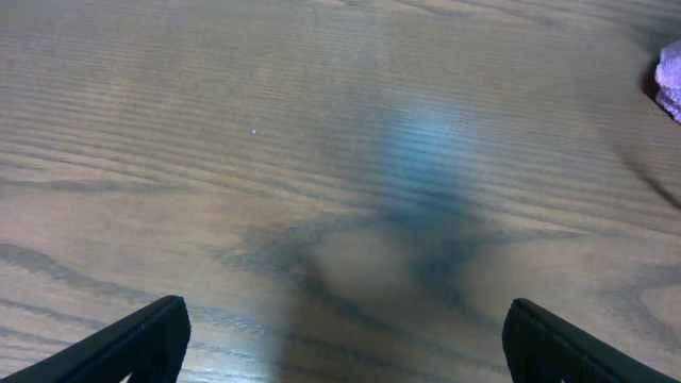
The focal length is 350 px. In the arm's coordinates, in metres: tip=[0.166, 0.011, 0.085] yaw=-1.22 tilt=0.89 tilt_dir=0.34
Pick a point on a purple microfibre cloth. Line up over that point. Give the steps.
Purple microfibre cloth: pixel (665, 99)
Where the gripper would land: (336, 333)
Offset right in the picture ≈ 0.235 m
Offset up in the picture ≈ 0.160 m
Picture right, in the arm's axes = (cos(yaw), sin(yaw)) = (cos(-1.22), sin(-1.22)) = (0.344, -0.939)
Picture up, in the arm's axes = (-sin(yaw), cos(yaw)) = (0.939, 0.344)
Move = offset right × picture right + offset up × picture up = 0.235 × (0.344, -0.939) + 0.160 × (0.939, 0.344) = (0.231, -0.166) m
New position = tip + move = (0.166, 0.011) + (0.231, -0.166) = (0.397, -0.155) m
Length of the move = √(0.231² + (-0.166)²) = 0.284 m
Lined up to begin with (within 0.02 m)? 0.284 ≥ 0.02, so no
